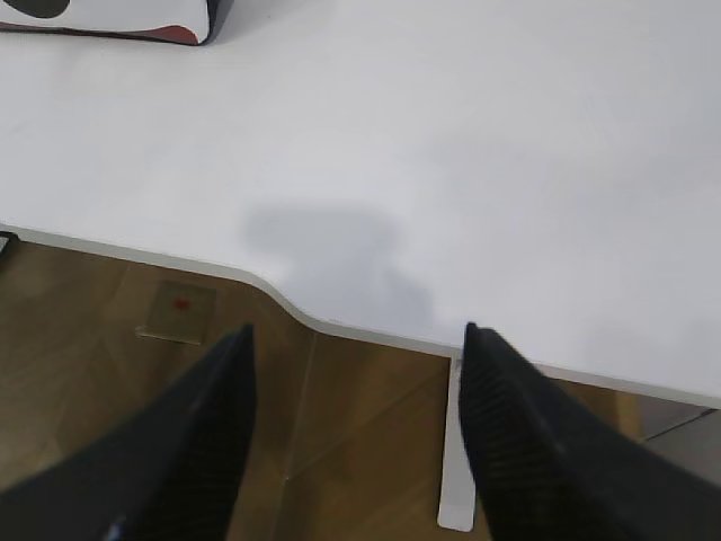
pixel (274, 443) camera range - 44.1 inches
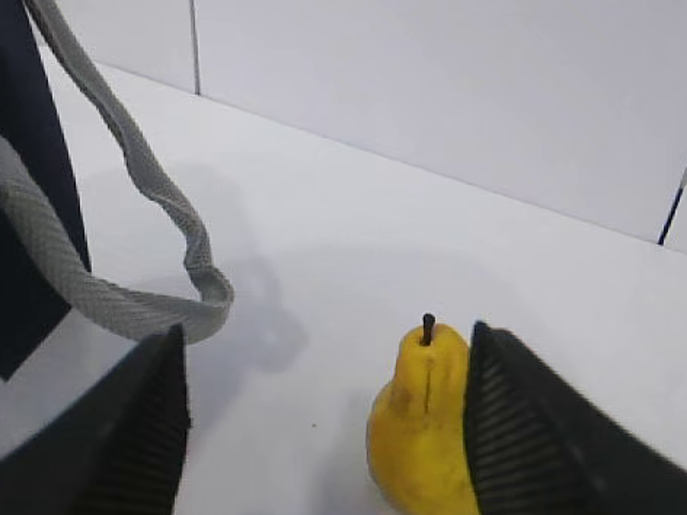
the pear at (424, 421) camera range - 11.0 inches
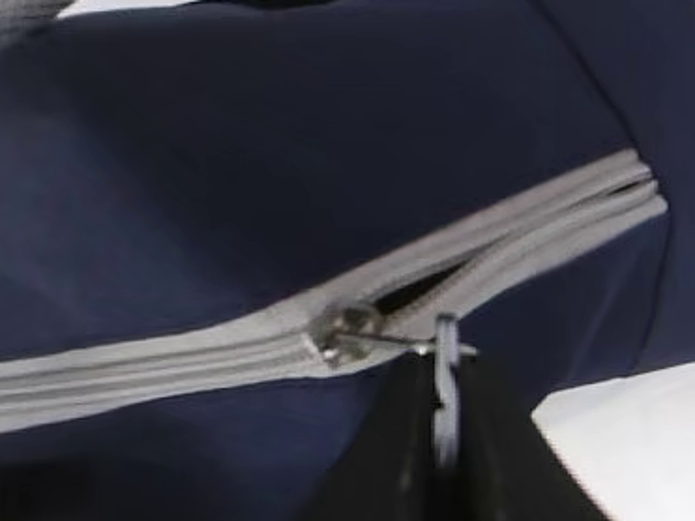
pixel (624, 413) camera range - 13.5 inches
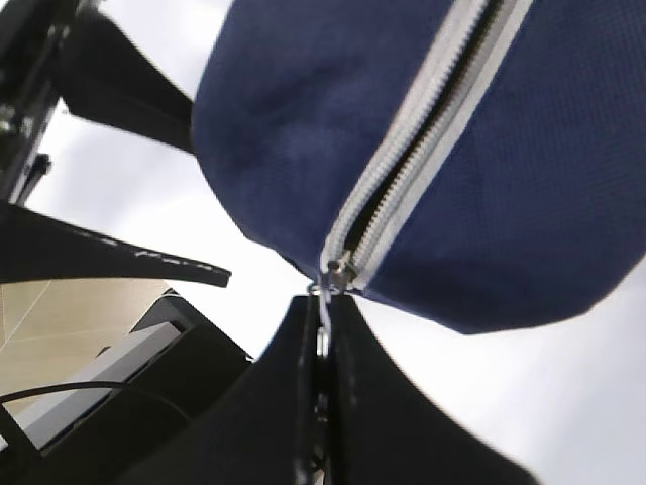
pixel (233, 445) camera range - 2.5 inches
